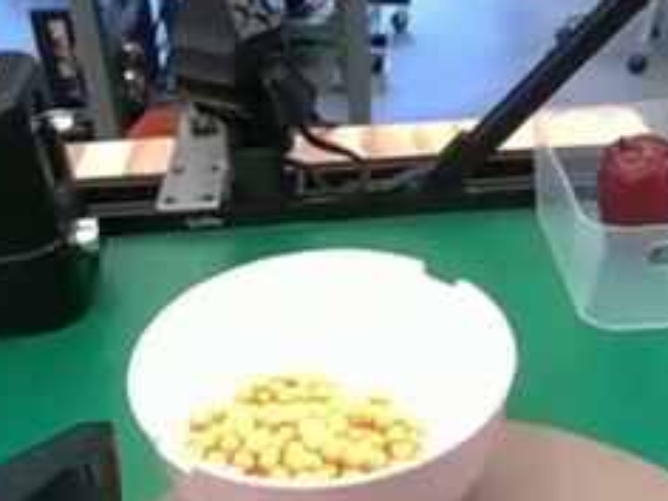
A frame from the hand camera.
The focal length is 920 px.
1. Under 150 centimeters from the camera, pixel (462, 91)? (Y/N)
N
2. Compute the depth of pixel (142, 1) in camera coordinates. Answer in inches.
The depth is 112.3 inches.
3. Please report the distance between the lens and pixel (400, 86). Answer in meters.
About 3.423 meters.
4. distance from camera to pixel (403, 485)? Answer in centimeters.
It's 37.7 centimeters away.
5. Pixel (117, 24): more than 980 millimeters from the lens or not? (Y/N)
Y
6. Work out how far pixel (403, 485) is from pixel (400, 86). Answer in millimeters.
They're about 3133 millimeters apart.
